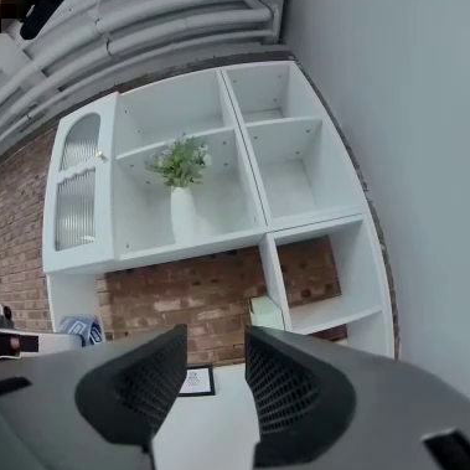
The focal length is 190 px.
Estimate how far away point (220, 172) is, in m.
0.754
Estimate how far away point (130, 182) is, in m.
0.641
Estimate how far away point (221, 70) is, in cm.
58.5
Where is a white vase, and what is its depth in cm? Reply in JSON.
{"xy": [181, 201], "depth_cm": 54.9}
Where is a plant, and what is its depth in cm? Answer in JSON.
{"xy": [181, 161], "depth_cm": 51.5}
